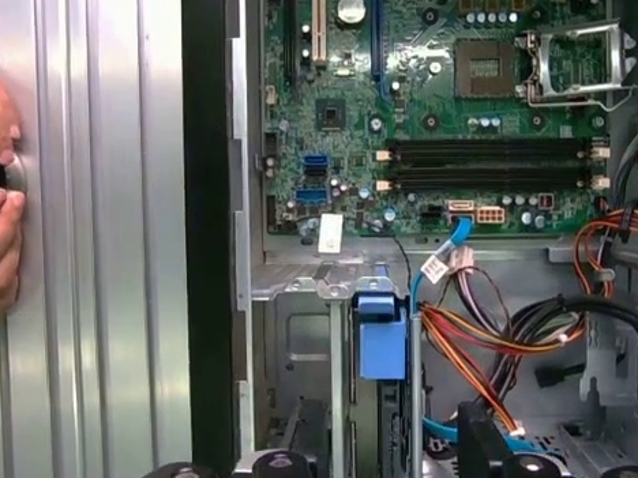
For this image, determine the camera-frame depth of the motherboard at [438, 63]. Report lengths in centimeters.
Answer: 37.1 centimeters
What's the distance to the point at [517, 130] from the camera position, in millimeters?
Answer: 370 millimeters
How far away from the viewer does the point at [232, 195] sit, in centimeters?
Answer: 23.8 centimeters
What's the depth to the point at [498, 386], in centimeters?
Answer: 32.9 centimeters
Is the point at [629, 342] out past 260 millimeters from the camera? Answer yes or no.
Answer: yes
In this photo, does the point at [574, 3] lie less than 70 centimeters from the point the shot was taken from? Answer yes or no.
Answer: yes
